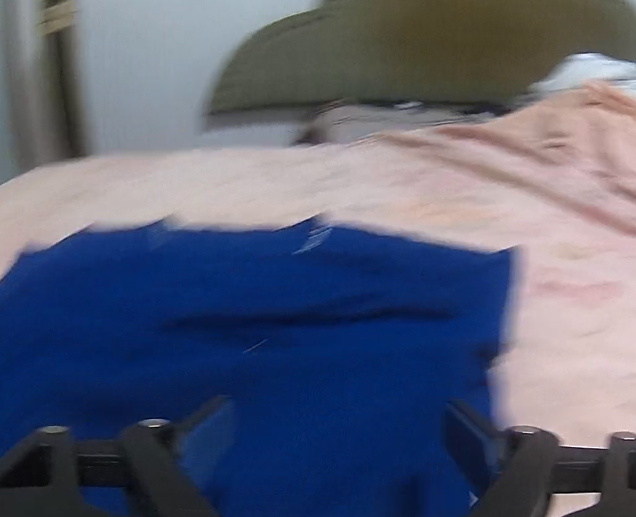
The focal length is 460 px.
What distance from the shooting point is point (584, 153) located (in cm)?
62.2

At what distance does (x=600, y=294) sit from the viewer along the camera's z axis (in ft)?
1.028

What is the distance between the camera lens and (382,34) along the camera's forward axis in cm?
143.8

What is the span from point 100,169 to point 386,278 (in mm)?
659

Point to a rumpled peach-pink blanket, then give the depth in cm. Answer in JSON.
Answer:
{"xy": [628, 177], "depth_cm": 50.4}

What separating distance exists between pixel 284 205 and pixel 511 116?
523 mm

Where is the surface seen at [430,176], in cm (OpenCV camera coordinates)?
(15.0, -11.2, 60.0)

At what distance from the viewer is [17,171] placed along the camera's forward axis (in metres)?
1.468

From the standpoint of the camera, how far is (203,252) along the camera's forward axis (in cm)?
42.0

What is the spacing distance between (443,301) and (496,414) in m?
0.105

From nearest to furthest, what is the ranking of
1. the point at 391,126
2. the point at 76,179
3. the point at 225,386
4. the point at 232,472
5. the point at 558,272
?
1. the point at 232,472
2. the point at 225,386
3. the point at 558,272
4. the point at 76,179
5. the point at 391,126

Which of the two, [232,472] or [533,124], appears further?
[533,124]

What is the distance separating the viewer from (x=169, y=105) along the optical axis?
152.4cm

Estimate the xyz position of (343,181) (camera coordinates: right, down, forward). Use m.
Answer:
(0.033, -0.103, 0.608)

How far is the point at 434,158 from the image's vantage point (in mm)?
668

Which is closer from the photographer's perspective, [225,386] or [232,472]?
[232,472]

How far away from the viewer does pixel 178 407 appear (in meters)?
0.228

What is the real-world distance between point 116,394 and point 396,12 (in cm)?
153.4
